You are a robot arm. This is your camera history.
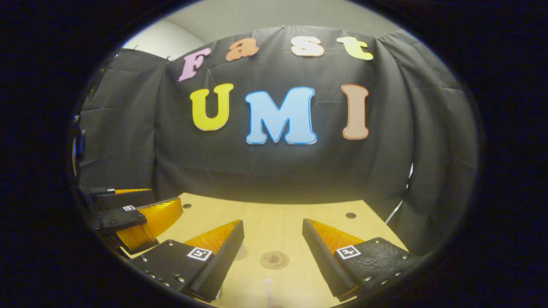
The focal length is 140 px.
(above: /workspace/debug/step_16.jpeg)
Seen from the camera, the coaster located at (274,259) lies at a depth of 280 millimeters.
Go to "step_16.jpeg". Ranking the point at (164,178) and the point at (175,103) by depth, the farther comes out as the point at (164,178).
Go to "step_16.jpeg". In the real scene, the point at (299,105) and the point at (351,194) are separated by 497 millimeters, point to point.
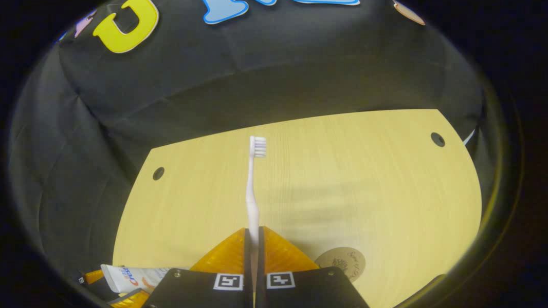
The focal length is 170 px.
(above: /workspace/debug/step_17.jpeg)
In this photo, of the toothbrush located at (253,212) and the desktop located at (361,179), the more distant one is the desktop.
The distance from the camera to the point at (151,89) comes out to 428 millimeters.
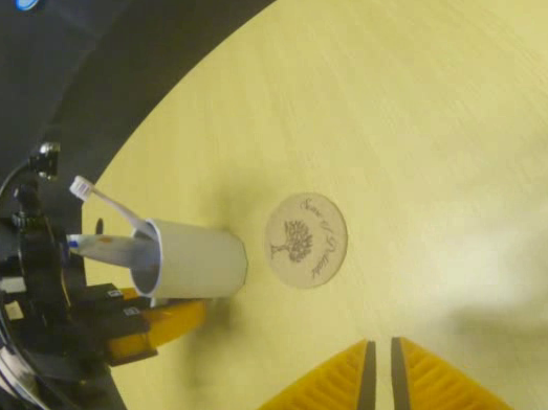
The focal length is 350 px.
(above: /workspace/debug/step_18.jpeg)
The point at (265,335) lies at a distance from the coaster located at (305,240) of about 120 millimeters.
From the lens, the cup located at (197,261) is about 318 millimeters away.
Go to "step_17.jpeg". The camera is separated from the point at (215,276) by 57 millimeters.
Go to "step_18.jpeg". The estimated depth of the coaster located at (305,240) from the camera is 327 millimeters.
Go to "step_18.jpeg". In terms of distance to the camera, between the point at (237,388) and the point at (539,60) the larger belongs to the point at (237,388).
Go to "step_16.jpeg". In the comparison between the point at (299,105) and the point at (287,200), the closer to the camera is the point at (299,105).
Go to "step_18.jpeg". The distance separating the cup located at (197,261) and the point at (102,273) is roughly 426 millimeters.
